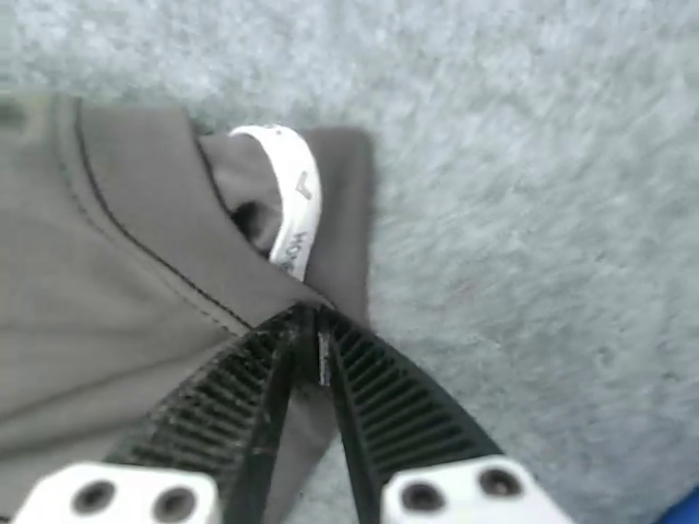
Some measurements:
So is the dark olive shirt at x=99, y=273 further from the camera than 26 centimetres, would you say?
=> no
How far off is the surface at x=514, y=359 from whoever took this picture? Answer in a sentence.
=> Its depth is about 12.8 centimetres.
I need to know: is the surface at x=561, y=176 over 18 centimetres from the camera?
=> no
